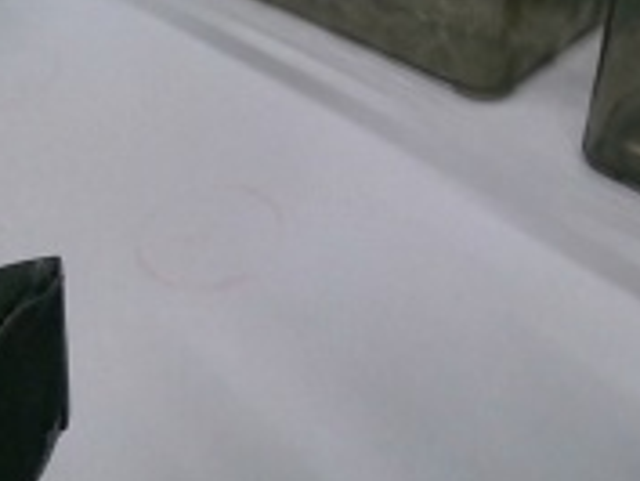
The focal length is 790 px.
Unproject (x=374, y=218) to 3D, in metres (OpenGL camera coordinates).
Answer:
(0.014, 0.006, -0.209)

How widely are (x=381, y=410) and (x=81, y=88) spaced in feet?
0.534

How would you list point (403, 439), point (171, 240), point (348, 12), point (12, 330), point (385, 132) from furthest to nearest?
point (348, 12), point (385, 132), point (171, 240), point (403, 439), point (12, 330)

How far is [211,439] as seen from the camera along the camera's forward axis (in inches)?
6.52

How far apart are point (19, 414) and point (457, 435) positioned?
10.5 centimetres

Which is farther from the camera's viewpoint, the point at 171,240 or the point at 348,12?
the point at 348,12

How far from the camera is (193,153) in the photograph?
0.236 meters

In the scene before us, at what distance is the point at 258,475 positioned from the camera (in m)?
0.159

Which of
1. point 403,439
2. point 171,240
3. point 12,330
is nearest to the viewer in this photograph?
point 12,330

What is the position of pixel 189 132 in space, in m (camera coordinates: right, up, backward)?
(-0.041, 0.034, -0.243)

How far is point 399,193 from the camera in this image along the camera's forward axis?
0.707ft

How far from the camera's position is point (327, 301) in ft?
0.624

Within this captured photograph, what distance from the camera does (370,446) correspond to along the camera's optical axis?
16.2cm

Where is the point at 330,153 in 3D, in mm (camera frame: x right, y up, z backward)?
(3, 25, -231)

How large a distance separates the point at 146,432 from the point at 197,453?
1.3cm

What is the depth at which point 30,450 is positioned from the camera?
8.0 cm

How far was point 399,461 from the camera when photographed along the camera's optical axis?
0.159m

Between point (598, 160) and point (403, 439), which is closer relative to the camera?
point (403, 439)

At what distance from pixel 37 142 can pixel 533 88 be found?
0.511 ft

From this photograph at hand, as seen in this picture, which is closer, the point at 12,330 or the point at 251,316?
the point at 12,330

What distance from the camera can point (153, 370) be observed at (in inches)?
7.08

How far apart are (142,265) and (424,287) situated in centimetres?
7.3
